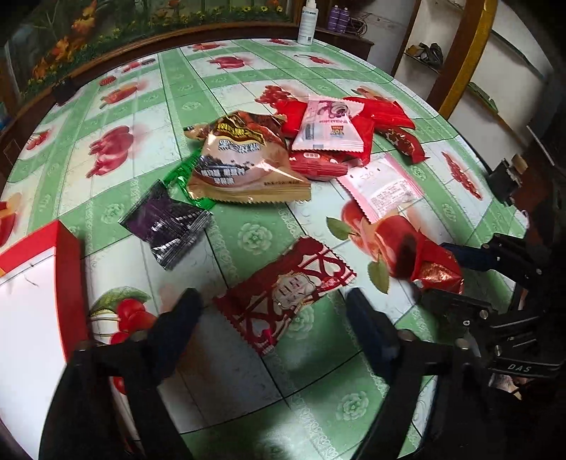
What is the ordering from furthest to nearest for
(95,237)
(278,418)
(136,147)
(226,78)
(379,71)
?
(379,71) → (226,78) → (136,147) → (95,237) → (278,418)

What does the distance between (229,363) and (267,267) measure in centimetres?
6.1

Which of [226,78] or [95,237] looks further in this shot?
[226,78]

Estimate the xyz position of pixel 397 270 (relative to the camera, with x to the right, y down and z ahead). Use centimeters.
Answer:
(9.2, 2.8, 14.0)

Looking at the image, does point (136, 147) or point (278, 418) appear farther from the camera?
point (136, 147)

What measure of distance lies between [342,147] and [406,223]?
85 mm

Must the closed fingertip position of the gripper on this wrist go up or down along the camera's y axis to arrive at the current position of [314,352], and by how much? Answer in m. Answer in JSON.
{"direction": "down", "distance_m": 0.034}

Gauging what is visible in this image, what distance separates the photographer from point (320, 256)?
0.409 ft

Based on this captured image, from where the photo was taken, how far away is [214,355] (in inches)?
4.09

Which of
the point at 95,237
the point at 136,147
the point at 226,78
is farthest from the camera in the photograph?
the point at 226,78

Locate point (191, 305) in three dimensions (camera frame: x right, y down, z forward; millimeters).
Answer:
(-38, 34, 93)

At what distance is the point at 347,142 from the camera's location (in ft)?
0.487

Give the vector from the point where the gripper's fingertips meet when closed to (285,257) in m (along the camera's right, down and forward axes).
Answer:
(0.008, -0.020, 0.000)

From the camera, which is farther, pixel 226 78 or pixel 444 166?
pixel 226 78

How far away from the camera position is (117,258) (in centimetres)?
12.4

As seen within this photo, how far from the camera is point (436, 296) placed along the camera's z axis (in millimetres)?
108

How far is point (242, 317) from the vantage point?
0.111m

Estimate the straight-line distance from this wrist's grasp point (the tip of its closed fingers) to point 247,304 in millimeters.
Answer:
22

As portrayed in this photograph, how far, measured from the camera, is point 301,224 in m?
0.151

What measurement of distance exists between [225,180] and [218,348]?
0.099 m

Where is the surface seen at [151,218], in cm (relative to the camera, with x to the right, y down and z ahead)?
(-7.8, -0.9, 12.5)

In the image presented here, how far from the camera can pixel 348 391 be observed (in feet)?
0.321

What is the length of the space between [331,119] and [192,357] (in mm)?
185

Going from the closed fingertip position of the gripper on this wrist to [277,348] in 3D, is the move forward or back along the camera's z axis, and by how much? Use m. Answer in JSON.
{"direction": "back", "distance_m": 0.021}

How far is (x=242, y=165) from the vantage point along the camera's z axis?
0.123m

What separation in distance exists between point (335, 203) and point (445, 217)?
13.1 cm

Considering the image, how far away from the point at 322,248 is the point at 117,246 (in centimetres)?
14.1
